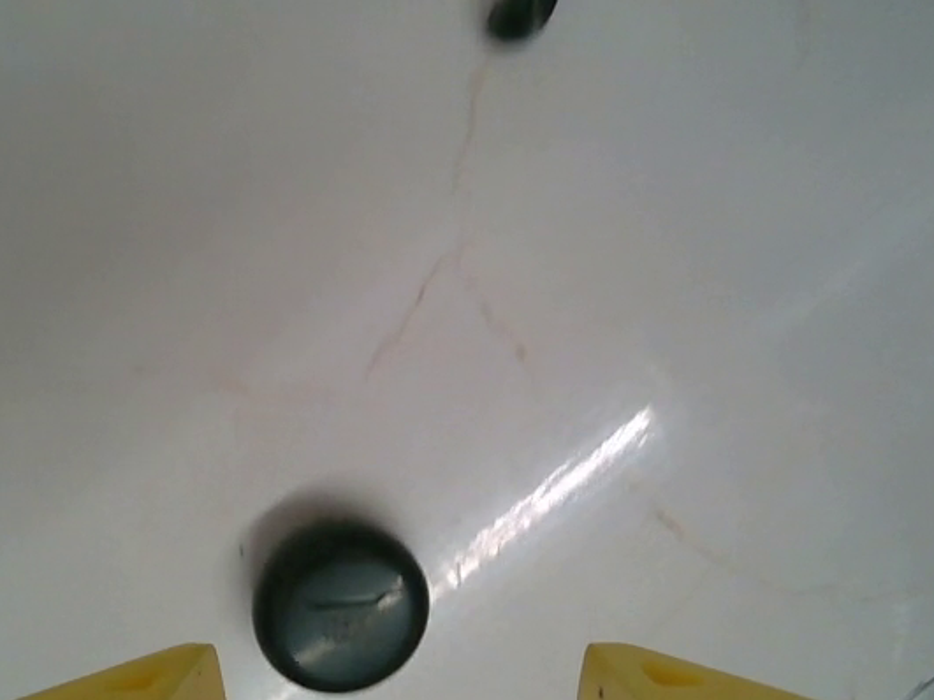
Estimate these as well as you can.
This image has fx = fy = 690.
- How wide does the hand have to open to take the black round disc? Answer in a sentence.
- A gripper closing on the black round disc needs an opening of about 0.047 meters.
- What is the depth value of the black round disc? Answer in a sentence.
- The camera sees the black round disc at a depth of 0.184 meters.
